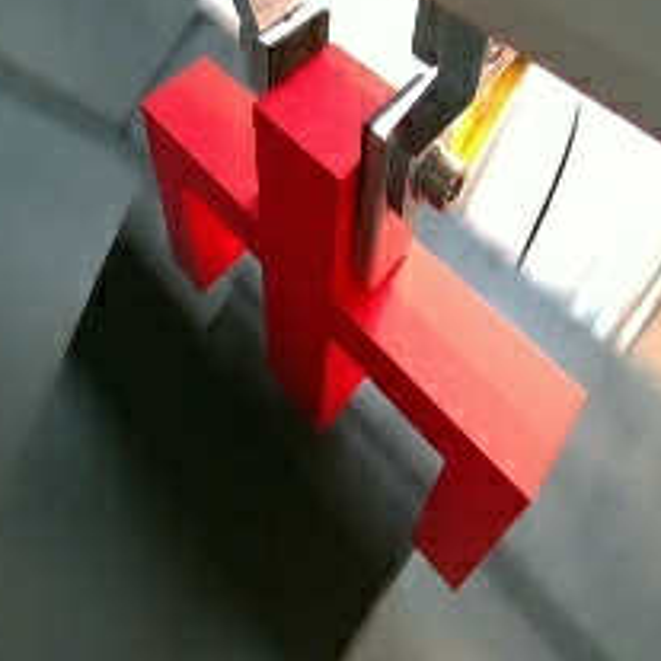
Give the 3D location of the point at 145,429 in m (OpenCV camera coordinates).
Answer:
(-0.059, 0.024, 0.157)

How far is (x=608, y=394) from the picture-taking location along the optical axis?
402mm

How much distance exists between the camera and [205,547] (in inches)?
5.75

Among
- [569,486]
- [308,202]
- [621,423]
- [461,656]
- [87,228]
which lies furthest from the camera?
[621,423]

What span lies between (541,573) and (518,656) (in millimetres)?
87

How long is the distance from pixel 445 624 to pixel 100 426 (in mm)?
162

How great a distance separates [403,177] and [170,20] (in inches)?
20.47

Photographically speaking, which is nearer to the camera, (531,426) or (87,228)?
(531,426)

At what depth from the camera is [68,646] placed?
103mm

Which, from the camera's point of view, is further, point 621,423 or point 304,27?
point 621,423

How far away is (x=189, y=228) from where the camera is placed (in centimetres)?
17.9

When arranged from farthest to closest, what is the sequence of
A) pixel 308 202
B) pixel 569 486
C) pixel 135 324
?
pixel 569 486 → pixel 135 324 → pixel 308 202

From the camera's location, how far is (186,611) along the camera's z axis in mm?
131

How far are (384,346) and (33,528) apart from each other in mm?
93

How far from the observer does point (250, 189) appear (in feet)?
0.515

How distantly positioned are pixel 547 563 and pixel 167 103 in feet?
1.020

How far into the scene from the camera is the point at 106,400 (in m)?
0.163

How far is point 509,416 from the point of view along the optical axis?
0.129 meters

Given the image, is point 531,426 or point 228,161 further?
point 228,161

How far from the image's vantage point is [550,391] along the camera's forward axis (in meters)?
0.133

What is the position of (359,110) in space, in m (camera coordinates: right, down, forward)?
(0.007, -0.042, 0.127)

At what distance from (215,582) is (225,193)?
0.291 ft

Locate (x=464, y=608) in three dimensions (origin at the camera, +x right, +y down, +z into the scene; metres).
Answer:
(0.066, 0.103, 0.255)
